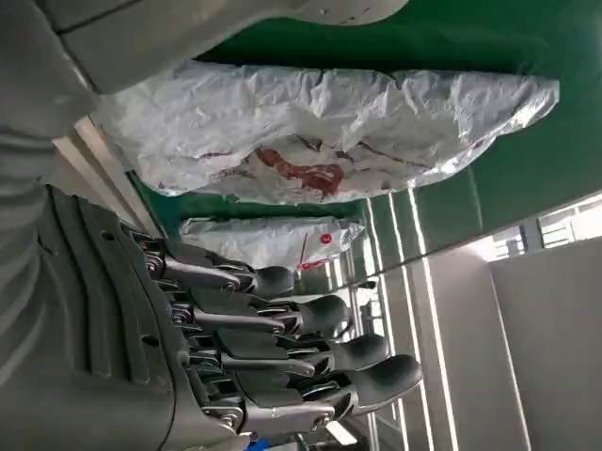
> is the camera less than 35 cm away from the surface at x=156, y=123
Yes
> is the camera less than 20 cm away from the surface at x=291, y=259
No
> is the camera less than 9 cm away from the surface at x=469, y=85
No
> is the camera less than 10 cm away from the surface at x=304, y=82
No
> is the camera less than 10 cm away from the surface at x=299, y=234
No
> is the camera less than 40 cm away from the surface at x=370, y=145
Yes
